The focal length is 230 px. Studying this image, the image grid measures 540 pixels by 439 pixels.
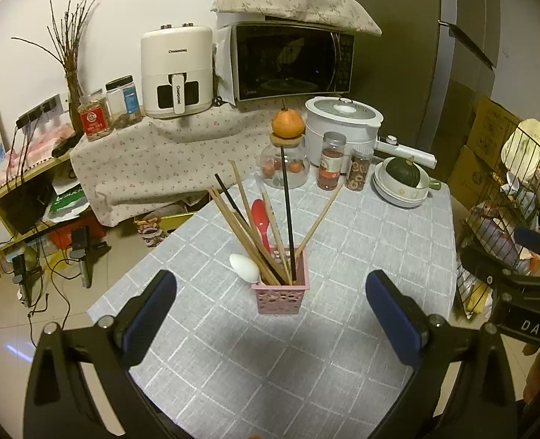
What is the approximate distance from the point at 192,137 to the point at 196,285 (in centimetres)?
47.4

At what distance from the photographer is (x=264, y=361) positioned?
300 mm

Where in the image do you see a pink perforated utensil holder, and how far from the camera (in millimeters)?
(282,292), 298 millimeters

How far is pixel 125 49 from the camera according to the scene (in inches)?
21.22

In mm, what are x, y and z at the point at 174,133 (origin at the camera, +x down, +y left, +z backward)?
(-261, 294, -621)

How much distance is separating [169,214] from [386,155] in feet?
2.523

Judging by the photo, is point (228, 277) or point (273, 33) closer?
point (228, 277)

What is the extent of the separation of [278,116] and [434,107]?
59.5 cm

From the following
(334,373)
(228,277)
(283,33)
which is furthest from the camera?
(283,33)

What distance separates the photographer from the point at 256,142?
30.30 inches

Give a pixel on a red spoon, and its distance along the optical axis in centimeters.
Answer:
(261, 221), 31.9 centimeters

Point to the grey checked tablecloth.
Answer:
(280, 364)

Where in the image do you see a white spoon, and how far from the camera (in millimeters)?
[245, 267], 281 millimeters

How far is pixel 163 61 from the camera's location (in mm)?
475

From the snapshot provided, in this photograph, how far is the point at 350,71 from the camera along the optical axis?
0.676 meters

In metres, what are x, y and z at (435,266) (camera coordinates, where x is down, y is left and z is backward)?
(0.111, -0.371, -0.406)

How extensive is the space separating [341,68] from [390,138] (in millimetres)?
323

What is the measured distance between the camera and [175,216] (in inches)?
27.58

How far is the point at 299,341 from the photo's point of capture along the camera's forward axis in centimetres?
32.3

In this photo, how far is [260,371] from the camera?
0.288 meters
